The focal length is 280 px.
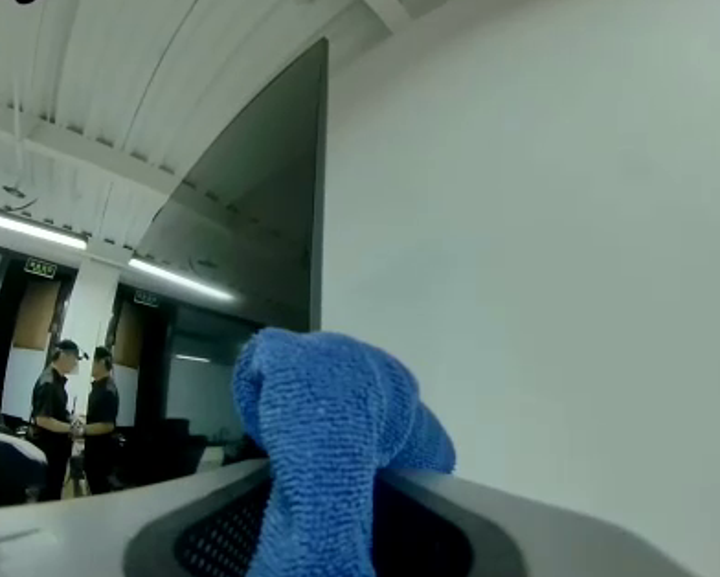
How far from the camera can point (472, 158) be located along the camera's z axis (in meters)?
0.604

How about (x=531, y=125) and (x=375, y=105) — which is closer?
(x=531, y=125)

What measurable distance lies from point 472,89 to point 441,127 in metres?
0.146

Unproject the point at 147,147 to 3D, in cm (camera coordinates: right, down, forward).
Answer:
(-143.4, -103.6, 154.9)

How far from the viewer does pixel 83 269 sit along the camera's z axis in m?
2.240

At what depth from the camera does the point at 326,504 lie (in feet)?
0.184

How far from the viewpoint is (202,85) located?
1254 mm

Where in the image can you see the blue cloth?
(326, 416)

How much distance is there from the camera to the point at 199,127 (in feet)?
4.927

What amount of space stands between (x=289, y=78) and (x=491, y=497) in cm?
36.4

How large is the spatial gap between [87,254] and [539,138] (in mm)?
3764

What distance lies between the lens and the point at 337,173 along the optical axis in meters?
0.924

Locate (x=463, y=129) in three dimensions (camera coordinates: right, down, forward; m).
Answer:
(0.259, -0.396, 0.643)

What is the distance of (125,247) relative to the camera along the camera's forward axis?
2594 millimetres

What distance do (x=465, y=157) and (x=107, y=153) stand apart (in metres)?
2.206

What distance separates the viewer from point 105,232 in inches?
90.32
